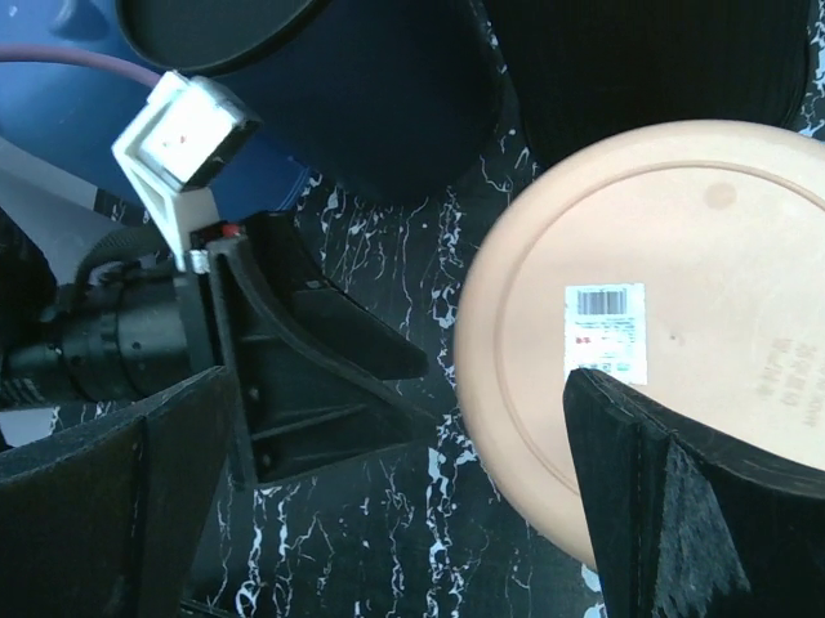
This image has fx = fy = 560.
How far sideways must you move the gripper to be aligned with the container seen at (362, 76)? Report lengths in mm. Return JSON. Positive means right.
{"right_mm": -34}
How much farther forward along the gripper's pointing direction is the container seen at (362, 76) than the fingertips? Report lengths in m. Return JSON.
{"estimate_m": 0.304}
